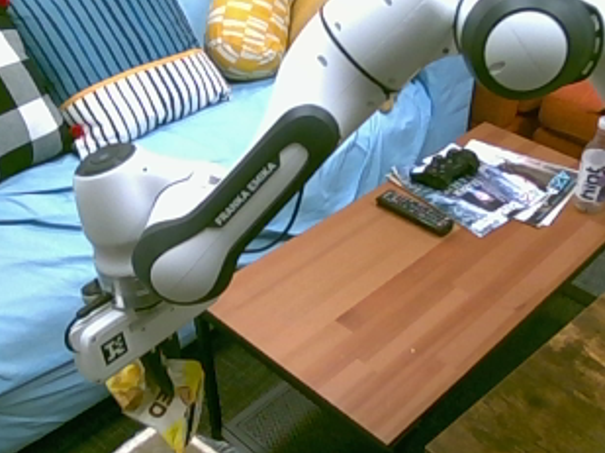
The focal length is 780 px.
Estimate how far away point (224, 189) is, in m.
0.740
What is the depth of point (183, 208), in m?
0.787
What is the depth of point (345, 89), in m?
0.734
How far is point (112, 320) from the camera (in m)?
0.887
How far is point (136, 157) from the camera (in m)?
0.826
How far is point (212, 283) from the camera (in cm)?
77.5
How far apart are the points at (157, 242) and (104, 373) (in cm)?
23.2
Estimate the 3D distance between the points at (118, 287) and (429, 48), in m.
0.436
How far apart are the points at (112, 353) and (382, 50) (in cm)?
47.3
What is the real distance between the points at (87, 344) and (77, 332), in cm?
1.7
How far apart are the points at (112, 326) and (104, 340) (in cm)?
1.7
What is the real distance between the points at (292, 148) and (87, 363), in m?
0.374
